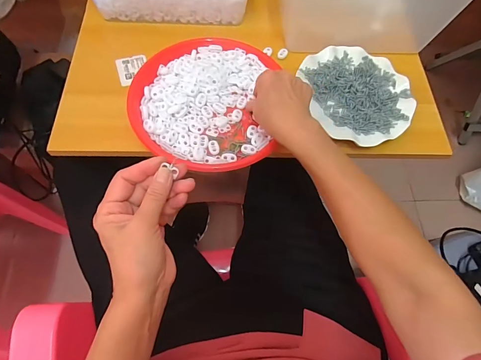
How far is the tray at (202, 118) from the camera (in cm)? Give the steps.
Opposite edges: (140, 69), (280, 69)
Physical size ≈ 21.2 cm
Size in the image = 280 - 140 = 140 px
Focal length ≈ 310 px
Depth = focal length · physical size / size in the image = 310 · 21.2 / 140 = 46.9 cm
